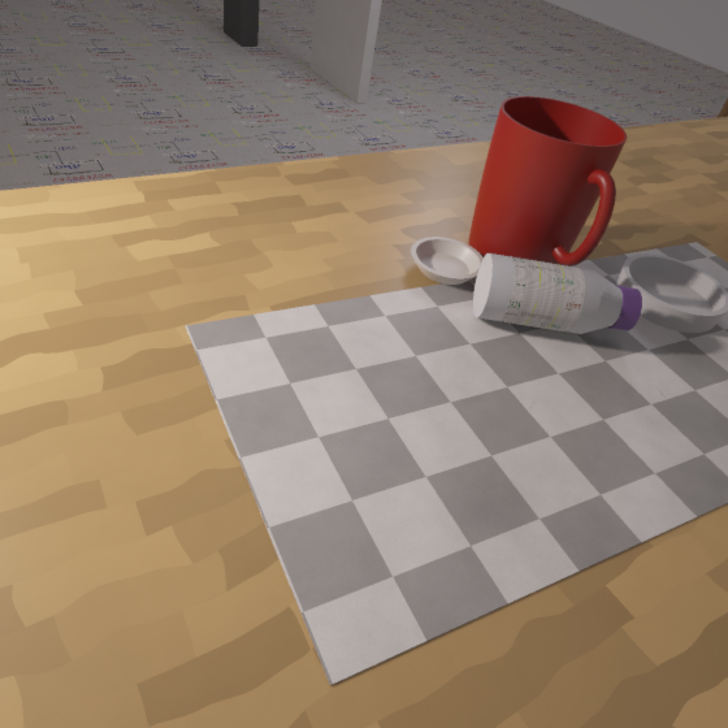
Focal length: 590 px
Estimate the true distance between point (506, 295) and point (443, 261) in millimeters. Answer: 87 mm
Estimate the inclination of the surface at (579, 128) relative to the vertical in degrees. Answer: 1°
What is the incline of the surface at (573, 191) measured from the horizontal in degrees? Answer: 88°
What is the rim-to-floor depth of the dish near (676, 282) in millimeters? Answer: 15 mm
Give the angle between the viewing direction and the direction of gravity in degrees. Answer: 49°
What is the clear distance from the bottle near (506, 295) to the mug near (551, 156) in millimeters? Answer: 15 mm
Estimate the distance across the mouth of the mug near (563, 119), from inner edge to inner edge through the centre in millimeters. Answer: 87 mm
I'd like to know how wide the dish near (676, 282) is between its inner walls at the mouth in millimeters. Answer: 74 mm
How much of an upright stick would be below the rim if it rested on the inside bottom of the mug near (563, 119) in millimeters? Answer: 105 mm
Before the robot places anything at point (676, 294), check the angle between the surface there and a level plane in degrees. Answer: 0°
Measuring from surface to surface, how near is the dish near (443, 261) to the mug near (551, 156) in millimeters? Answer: 8 mm
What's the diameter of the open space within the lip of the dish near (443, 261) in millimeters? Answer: 50 mm
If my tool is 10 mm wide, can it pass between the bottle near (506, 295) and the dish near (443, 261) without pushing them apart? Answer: no
